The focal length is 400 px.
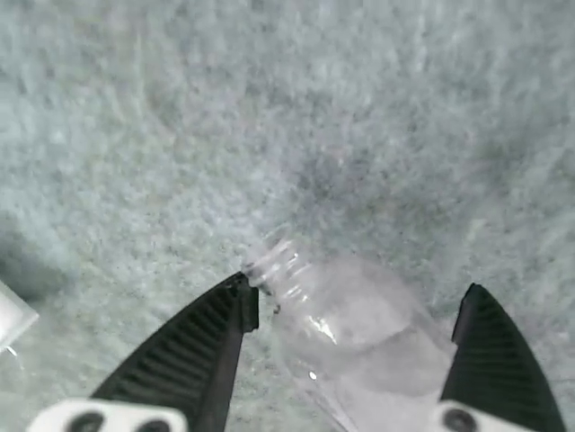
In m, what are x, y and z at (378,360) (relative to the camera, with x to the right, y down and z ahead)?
(0.027, 0.047, 0.133)

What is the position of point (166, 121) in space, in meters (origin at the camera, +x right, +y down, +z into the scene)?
(-0.035, -0.026, 0.110)

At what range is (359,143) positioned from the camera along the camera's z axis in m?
0.11

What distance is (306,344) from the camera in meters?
0.14

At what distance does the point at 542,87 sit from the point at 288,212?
7.4 cm

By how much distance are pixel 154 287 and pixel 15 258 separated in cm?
4.6

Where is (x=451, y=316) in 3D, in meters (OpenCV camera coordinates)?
(0.052, 0.033, 0.135)

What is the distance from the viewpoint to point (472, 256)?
0.409 feet

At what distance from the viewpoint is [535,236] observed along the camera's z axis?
12.0 centimetres

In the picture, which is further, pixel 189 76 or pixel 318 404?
pixel 318 404

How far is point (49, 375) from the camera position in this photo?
0.511ft

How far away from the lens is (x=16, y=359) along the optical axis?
153 mm

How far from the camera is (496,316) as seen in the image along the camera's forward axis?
0.347 feet

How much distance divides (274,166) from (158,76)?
3.8cm

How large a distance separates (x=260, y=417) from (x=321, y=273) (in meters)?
0.07

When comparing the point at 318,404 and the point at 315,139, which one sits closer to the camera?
the point at 315,139

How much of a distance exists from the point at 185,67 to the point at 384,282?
3.39 inches

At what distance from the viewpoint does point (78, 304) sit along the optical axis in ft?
0.46

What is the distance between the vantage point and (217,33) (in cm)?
9.9

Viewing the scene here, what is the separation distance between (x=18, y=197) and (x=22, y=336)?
0.187 feet

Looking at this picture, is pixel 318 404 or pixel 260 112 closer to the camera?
pixel 260 112
